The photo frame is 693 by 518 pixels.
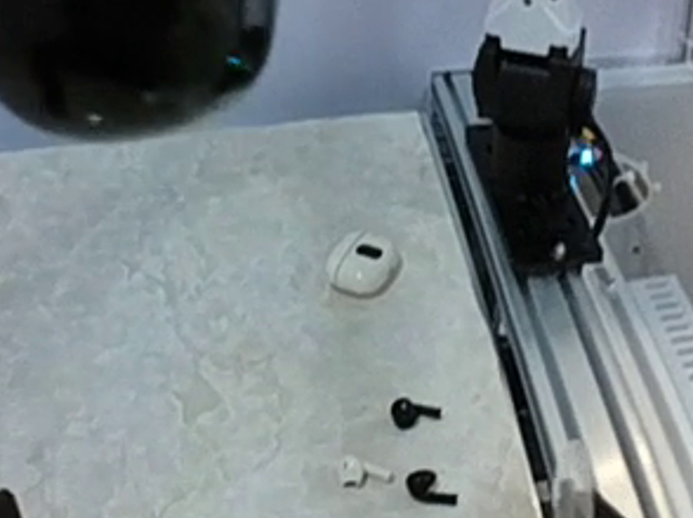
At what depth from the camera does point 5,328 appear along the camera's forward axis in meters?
0.56

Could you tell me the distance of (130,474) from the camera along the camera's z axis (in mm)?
460

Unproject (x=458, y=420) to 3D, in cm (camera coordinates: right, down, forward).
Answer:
(6.8, 9.9, 48.1)

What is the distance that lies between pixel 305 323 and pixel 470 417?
13.6cm

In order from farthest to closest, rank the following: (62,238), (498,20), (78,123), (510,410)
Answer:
1. (62,238)
2. (498,20)
3. (510,410)
4. (78,123)

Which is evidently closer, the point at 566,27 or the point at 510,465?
the point at 510,465

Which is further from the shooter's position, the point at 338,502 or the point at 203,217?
the point at 203,217

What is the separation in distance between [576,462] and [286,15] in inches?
19.76

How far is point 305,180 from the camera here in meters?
0.68

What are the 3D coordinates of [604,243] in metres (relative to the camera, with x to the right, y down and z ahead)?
(0.197, -0.008, 0.593)

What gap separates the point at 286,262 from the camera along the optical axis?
0.60 m

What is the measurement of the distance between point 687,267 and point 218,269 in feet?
1.15

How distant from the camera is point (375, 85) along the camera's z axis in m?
0.81

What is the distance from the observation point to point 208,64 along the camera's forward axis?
0.201 ft

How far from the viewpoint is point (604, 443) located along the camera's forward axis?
0.46m

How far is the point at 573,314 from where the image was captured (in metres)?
0.55

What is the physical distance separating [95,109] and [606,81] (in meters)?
0.80

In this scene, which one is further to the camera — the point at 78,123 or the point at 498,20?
the point at 498,20

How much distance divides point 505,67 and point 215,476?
0.33 metres

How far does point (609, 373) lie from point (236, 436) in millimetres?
236

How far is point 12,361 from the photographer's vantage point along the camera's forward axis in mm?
531

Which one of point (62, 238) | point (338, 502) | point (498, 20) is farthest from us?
point (62, 238)

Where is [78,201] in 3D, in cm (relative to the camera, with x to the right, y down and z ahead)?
(-23.4, -4.7, 67.7)
